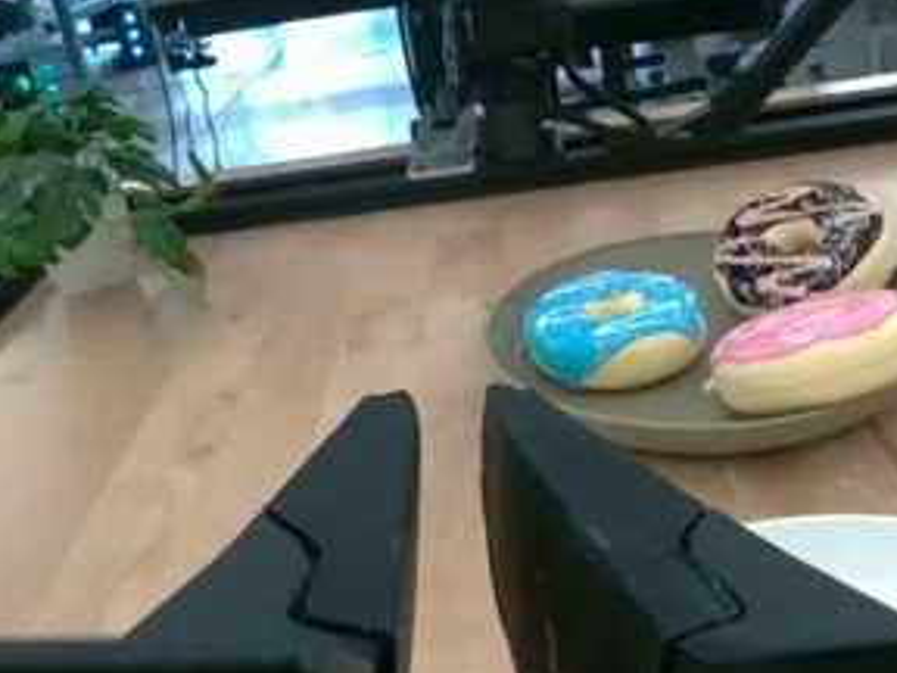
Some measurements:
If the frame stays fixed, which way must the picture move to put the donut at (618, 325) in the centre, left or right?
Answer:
Left.
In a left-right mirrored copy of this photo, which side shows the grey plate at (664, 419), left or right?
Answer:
Left.
